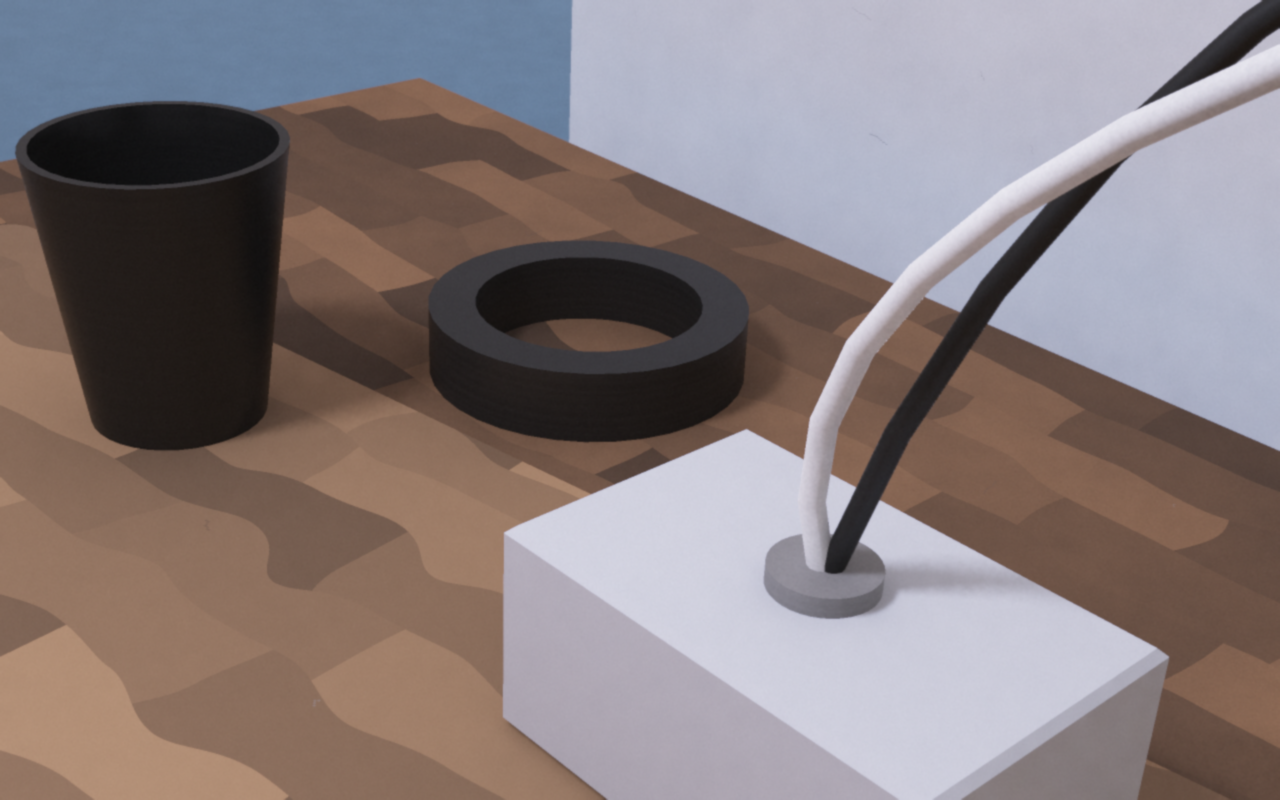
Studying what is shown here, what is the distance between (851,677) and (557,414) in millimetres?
211

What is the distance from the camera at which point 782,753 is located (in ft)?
1.08

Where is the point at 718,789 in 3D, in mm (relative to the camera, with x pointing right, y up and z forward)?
(16, -80, 349)

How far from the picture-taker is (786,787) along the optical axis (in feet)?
1.09

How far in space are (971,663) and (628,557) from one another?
7.7cm

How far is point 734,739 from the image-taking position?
340 millimetres

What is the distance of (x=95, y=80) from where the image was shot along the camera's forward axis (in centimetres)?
277.4

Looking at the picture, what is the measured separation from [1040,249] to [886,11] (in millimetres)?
477

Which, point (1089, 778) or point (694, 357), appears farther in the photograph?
point (694, 357)

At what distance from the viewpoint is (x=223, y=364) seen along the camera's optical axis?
1.663 ft

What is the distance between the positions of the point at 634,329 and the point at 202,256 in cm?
17.6

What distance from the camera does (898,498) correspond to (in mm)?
512

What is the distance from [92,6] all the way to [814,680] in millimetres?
3115

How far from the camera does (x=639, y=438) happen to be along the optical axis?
53.8 centimetres

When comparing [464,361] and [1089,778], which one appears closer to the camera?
[1089,778]

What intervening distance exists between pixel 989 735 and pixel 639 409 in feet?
0.75

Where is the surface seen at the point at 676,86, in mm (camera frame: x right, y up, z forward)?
(19, 162, 881)

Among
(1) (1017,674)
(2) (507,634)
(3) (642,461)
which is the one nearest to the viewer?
(1) (1017,674)

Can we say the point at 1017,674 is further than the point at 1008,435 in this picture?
No

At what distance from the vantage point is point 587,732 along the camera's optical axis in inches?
14.98

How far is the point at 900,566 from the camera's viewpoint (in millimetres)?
373

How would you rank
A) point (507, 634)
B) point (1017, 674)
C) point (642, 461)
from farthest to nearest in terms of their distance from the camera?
point (642, 461) > point (507, 634) > point (1017, 674)

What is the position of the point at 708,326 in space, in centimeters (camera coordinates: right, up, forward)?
(2.2, 2.4, 55.7)
